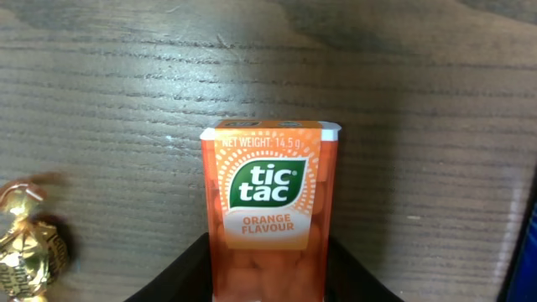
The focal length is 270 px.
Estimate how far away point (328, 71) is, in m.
0.080
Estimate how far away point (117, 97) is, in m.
0.084
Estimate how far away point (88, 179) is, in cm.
9.1
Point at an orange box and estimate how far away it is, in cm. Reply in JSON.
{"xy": [269, 158], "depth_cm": 7.4}
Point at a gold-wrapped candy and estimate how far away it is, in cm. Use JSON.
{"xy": [34, 255], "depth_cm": 9.0}
